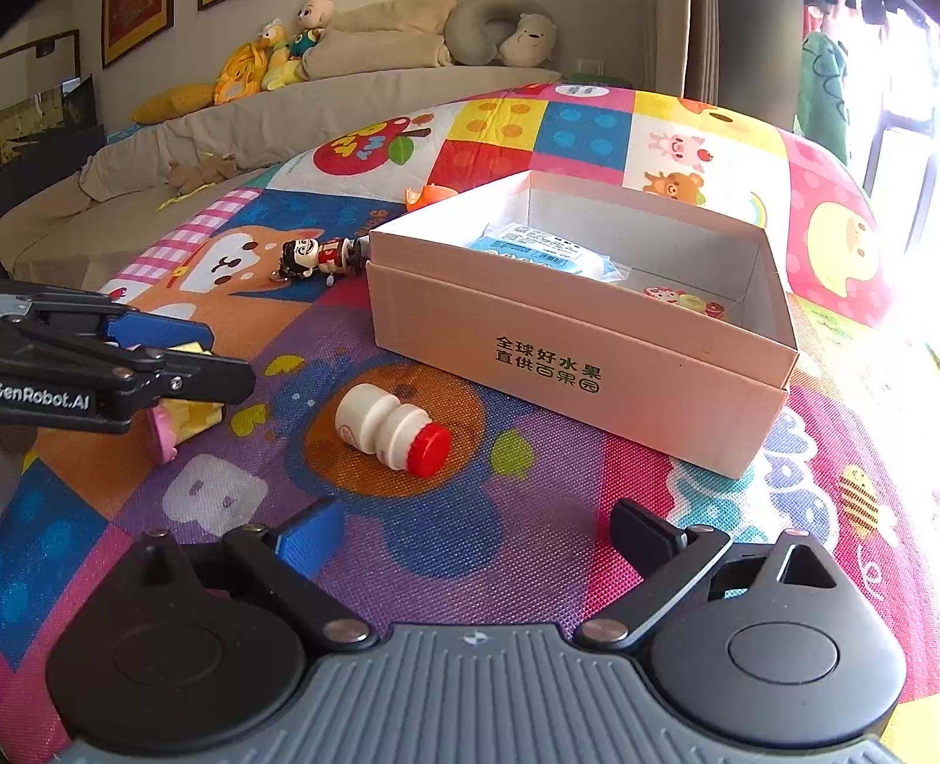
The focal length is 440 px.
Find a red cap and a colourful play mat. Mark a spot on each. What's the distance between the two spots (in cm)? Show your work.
Red cap: at (429, 451), depth ≈ 15.9 cm
Colourful play mat: at (529, 529), depth ≈ 15.5 cm
Difference in the image plane ≈ 4.6 cm
Depth difference = 15.9 - 15.5 = 0.4 cm
Straight-line distance = √(difference in the image plane² + depth difference²) = √(4.6² + 0.4²) = 4.6 cm
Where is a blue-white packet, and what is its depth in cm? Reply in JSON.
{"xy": [541, 247], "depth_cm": 23.9}
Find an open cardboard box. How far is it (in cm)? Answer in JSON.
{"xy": [587, 358], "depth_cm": 17.3}
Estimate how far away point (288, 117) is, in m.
1.063
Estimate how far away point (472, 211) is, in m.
0.268
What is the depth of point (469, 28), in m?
0.876
